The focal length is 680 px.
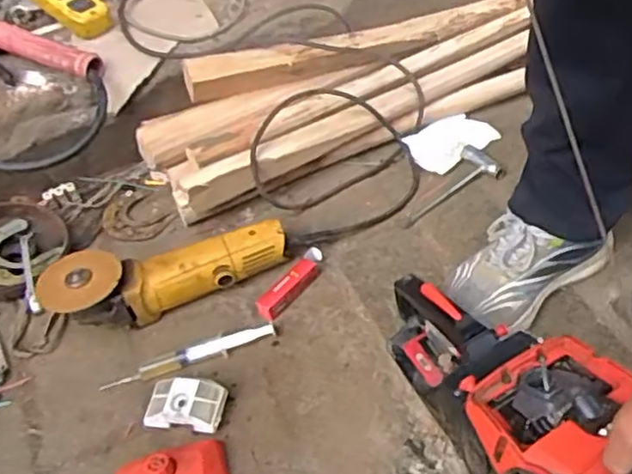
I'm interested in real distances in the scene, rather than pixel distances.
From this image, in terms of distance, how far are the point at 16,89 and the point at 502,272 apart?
29.50 inches

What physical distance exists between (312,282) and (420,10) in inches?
20.98

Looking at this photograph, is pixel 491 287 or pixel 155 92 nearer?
pixel 491 287

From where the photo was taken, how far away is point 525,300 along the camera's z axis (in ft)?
2.397

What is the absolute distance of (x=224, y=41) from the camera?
1058mm

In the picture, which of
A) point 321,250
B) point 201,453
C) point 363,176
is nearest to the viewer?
point 201,453

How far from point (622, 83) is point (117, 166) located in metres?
0.779

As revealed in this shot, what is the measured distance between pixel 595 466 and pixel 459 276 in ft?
1.162

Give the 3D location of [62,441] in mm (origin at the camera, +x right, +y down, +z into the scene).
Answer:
(-274, 228, 791)

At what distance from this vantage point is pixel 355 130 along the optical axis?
991 mm

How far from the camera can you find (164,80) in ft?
3.462

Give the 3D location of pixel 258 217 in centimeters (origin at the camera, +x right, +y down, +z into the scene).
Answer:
(-7.8, -2.7, 100.3)

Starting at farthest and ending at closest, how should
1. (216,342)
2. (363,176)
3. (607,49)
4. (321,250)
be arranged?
1. (363,176)
2. (321,250)
3. (216,342)
4. (607,49)

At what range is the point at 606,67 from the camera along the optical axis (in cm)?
61.8

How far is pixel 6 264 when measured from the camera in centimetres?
99.7

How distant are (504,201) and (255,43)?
443mm

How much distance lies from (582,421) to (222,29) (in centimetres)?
82.4

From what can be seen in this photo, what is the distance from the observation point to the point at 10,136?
40.75 inches

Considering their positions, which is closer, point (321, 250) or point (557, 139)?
point (557, 139)

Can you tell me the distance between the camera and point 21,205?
1054mm

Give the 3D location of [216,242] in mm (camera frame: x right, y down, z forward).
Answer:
(-118, 8, 871)

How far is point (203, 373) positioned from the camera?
0.805 metres
